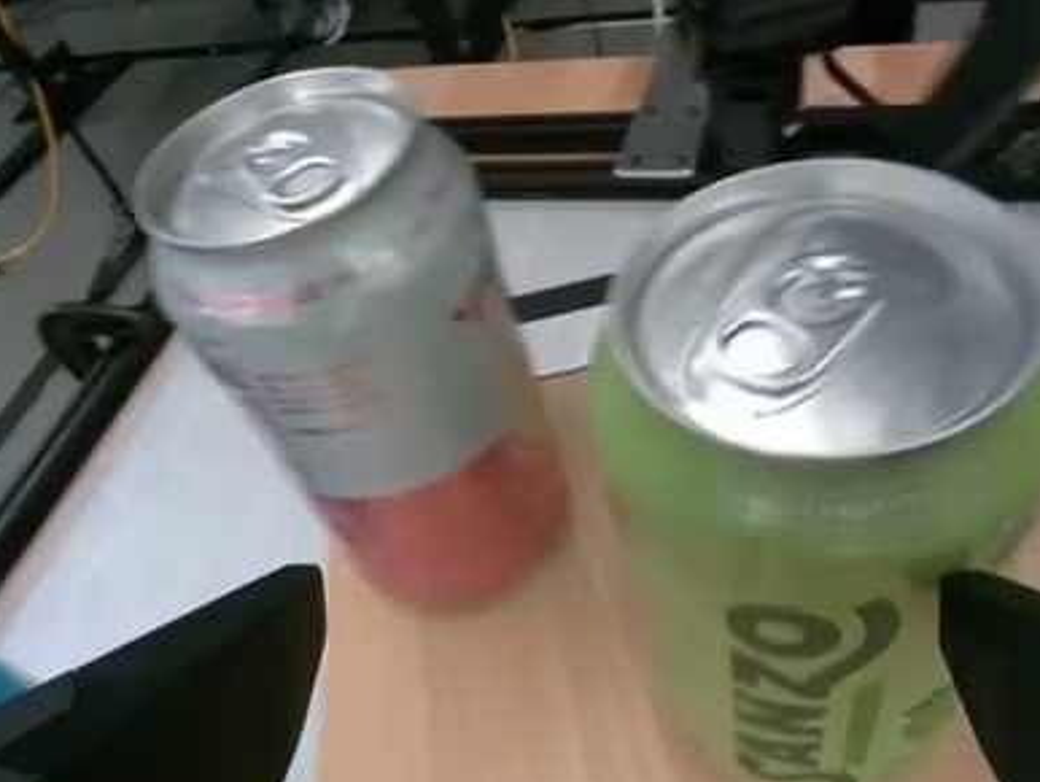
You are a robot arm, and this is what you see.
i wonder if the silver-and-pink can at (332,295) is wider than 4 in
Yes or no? no
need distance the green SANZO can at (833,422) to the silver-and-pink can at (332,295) 3.5 in
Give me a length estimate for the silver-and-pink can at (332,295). 5.1 in
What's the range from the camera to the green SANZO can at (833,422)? 4.0 in
